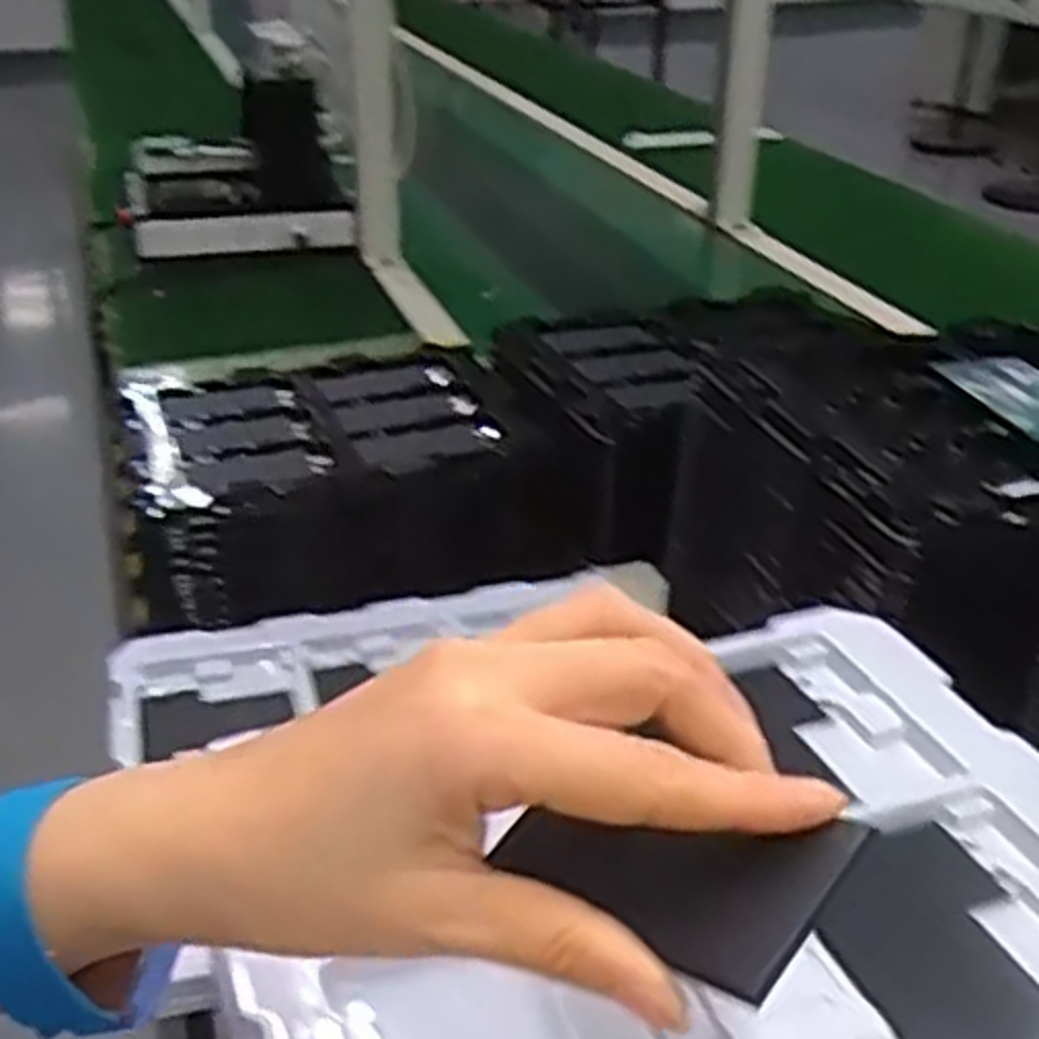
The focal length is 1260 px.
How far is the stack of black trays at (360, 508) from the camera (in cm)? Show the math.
Opposite edges: (129, 537), (597, 485)
True span ≈ 34.4 cm
Apparent span = √((597 - 129)² + (537 - 485)²) = 471 px
Depth = focal length · true span / apparent span = 1260 · 34.4 / 471 = 92.0 cm
